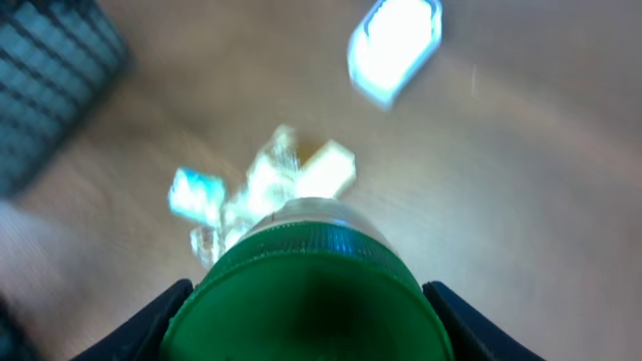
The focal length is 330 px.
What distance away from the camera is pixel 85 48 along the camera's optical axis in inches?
19.43

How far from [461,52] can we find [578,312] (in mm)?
390

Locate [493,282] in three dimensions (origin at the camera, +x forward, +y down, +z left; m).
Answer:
(0.416, 0.133, -0.225)

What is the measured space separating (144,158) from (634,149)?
0.713m

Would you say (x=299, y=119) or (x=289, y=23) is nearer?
(x=299, y=119)

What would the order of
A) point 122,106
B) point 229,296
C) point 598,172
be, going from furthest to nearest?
point 122,106
point 598,172
point 229,296

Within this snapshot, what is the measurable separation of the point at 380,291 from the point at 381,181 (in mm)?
412

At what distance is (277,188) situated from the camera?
43.4cm

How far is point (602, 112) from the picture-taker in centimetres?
45.6

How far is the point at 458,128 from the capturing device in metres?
0.474

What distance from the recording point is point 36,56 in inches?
17.31

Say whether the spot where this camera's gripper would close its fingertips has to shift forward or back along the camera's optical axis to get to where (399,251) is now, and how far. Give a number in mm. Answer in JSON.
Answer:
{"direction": "forward", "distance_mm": 345}

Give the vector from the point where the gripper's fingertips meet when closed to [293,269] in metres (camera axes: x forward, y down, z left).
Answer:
(-0.031, -0.017, 0.005)

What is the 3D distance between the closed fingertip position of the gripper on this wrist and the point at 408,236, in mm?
372

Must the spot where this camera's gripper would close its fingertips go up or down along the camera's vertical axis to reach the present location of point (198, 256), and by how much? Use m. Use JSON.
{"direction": "down", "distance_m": 0.077}

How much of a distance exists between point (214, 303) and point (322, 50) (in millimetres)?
528

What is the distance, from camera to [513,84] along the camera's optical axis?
1.582 ft

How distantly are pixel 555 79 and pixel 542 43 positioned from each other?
0.059m

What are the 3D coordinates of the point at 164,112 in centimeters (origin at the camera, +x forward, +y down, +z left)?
(54.0, -11.1, 25.7)

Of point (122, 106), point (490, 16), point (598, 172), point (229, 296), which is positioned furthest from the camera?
point (122, 106)

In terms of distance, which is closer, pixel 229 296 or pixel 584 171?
pixel 229 296

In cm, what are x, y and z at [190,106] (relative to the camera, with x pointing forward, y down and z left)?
(53.7, -12.0, 21.2)

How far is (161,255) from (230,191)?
0.452ft

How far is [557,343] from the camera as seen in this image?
1.279 feet

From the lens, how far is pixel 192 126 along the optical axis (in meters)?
0.527

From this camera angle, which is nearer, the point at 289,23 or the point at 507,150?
the point at 507,150

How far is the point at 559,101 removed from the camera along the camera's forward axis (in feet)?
1.533
